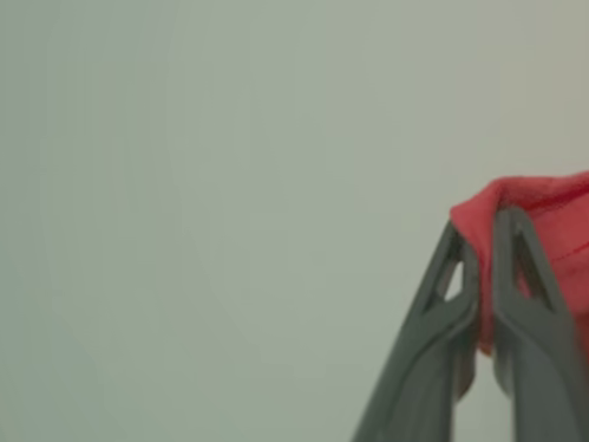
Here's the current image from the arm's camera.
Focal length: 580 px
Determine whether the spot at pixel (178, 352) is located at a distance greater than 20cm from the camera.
Yes

